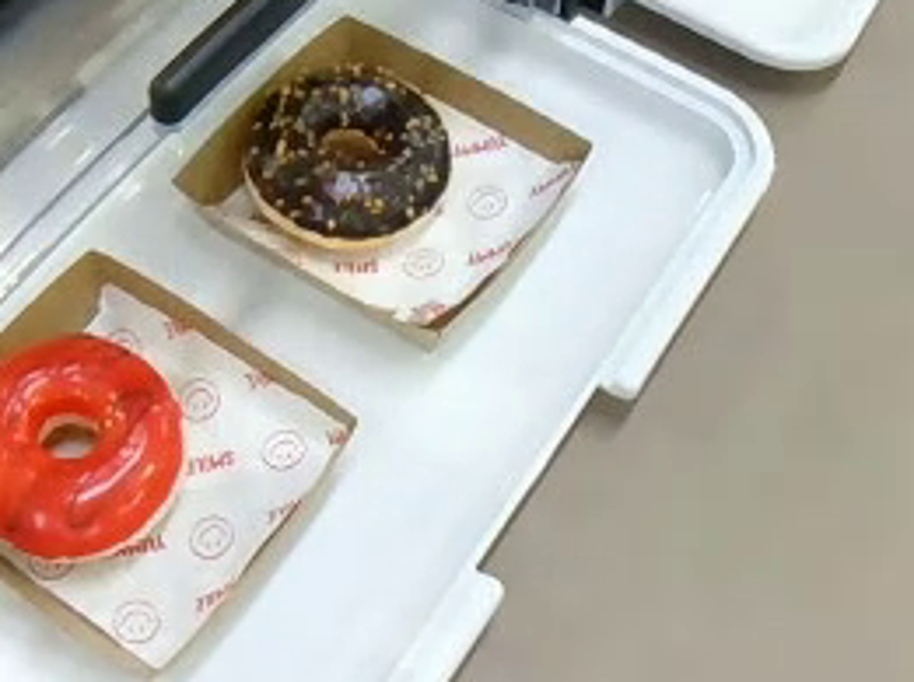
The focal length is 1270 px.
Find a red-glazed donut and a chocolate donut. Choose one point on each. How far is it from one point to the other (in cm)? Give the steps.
Red-glazed donut: pixel (50, 501), depth ≈ 44.1 cm
Chocolate donut: pixel (344, 166), depth ≈ 54.5 cm
Offset across the image ≈ 16.7 cm
Depth offset = 54.5 − 44.1 = 10.4 cm
Total distance = √(offset across the image² + depth offset²) = √(16.7² + 10.4²) = 19.7 cm
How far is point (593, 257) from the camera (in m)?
0.569
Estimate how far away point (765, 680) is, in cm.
49.0
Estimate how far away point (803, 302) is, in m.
0.584
